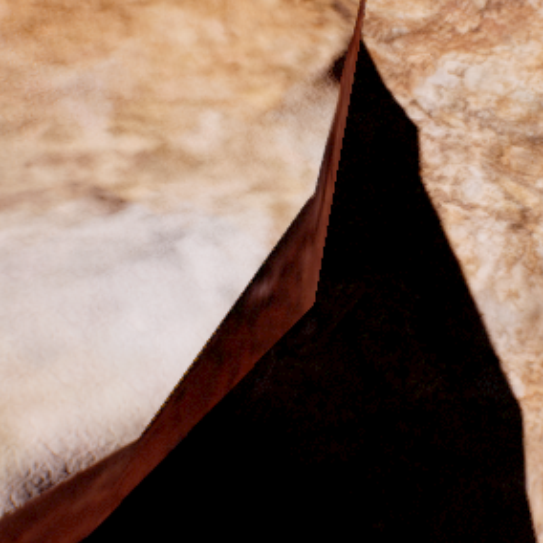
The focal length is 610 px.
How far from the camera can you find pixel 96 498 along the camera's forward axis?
288 cm

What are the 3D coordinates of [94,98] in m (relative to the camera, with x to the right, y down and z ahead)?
(-1.17, -1.19, 4.18)

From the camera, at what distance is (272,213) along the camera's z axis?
3.76 meters

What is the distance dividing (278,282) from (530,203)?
15188 millimetres

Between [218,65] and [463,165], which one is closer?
[218,65]

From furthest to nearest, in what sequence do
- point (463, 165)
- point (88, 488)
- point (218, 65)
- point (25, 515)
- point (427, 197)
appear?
point (463, 165) > point (427, 197) > point (218, 65) > point (88, 488) > point (25, 515)

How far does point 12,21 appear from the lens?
4.37m

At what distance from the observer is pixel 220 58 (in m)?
4.68

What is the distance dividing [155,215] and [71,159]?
726 mm

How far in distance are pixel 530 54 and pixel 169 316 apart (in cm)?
2194

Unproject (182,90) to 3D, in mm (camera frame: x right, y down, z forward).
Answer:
(-621, -1322, 4393)

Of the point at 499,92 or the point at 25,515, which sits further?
the point at 499,92

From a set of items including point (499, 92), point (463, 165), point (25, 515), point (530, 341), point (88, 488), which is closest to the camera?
point (25, 515)

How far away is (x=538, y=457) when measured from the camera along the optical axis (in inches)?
486

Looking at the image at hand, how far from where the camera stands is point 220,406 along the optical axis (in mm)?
12768

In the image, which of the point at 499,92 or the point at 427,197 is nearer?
the point at 427,197

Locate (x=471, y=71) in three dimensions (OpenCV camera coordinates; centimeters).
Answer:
(716, -715, 2050)

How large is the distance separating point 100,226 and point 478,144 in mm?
17665

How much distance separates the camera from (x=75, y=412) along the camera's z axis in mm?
2736

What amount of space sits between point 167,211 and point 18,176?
0.90 m

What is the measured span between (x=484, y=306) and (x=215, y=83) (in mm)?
11661

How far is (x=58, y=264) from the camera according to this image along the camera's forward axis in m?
3.21

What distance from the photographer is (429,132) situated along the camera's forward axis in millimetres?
18953
